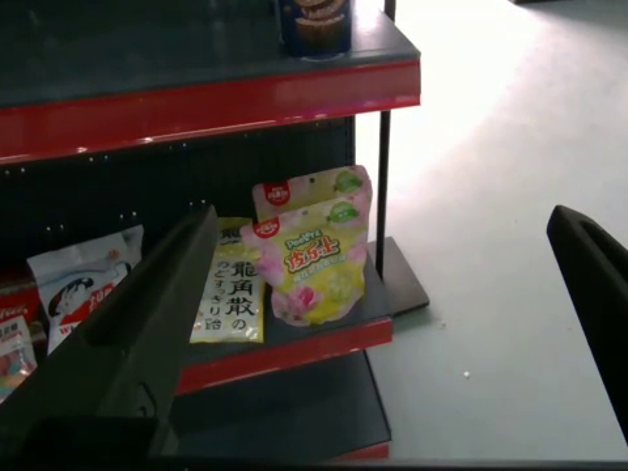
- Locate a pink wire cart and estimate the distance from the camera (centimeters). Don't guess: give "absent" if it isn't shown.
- absent
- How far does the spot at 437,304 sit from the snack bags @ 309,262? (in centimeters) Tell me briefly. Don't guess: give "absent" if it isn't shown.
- 87.4 cm or so.
